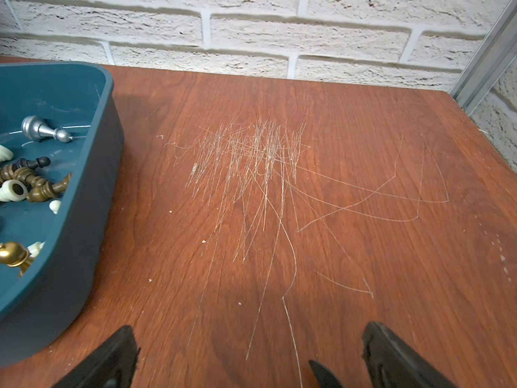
For alignment with the silver pawn @ (36,129), what lateral step should the arm take? Reply in plain English.
Answer:
Taken left-right from the claw, the silver pawn @ (36,129) is located 0.227 m to the left.
How far ahead of the fingertips is the teal storage box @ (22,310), measured along the gripper's pointing direction? Reply in plain English.
Answer:
Measured along the approach axis, the fingertips are short of the teal storage box by 0.014 m.
I need the approach-axis distance from the fingertips to the silver pawn @ (36,129). Reply in plain English.
Answer:
In the pointing direction, the distance still to close between the jaws and the silver pawn @ (36,129) is 0.183 m.
